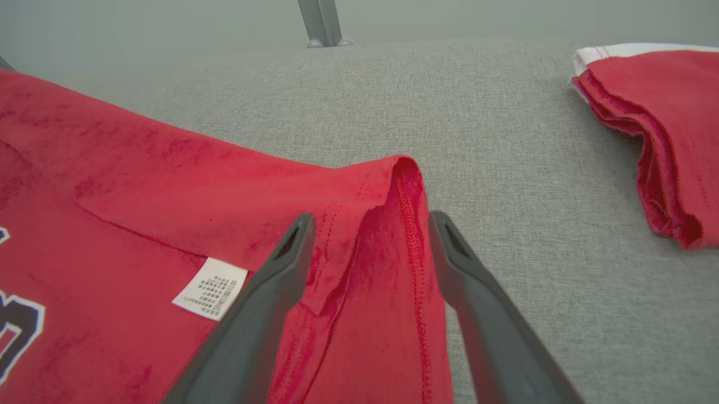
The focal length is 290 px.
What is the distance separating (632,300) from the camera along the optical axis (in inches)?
5.16

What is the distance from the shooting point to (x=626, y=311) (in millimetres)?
129

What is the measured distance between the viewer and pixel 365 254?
0.14 m

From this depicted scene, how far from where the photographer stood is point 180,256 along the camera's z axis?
0.525ft

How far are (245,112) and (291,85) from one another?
0.05 m

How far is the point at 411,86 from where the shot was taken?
0.808 feet

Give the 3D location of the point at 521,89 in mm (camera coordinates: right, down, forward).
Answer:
(129, -90, 226)

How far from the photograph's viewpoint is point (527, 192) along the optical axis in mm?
169

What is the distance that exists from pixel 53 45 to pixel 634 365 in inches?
49.20

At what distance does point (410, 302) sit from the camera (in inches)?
5.17

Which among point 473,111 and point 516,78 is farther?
point 516,78

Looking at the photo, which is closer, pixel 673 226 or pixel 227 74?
pixel 673 226

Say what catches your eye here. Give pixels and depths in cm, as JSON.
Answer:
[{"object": "white care label", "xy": [211, 287], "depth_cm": 15.2}]

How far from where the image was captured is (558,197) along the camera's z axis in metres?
0.17

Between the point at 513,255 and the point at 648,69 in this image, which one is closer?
the point at 513,255

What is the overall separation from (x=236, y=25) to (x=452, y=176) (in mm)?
662

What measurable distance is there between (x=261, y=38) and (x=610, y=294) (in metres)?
0.73

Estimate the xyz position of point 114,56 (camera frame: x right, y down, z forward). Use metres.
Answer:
(-0.658, -0.390, 0.741)
